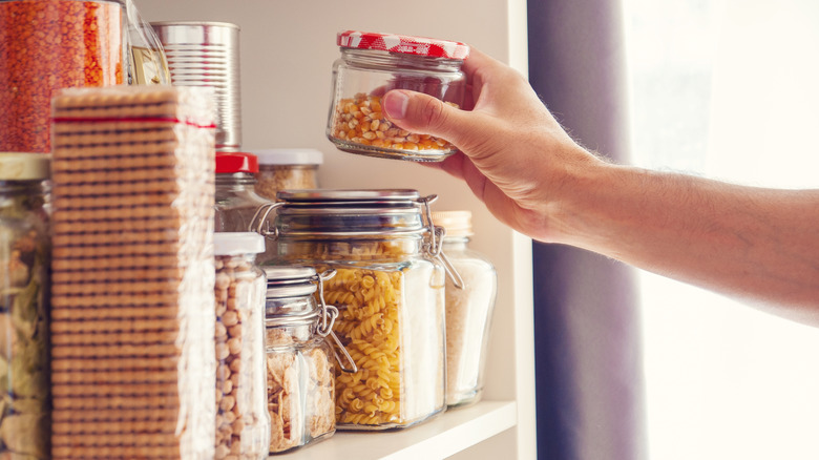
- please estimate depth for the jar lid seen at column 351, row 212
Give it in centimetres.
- 90.5 centimetres
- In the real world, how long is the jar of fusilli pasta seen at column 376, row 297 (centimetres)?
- 16.8 centimetres
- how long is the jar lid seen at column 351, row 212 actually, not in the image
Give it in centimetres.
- 10.4 centimetres
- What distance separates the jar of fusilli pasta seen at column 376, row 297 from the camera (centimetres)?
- 87.9 centimetres
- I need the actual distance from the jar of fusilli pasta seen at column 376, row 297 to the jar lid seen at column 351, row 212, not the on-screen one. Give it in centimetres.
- 6.6 centimetres
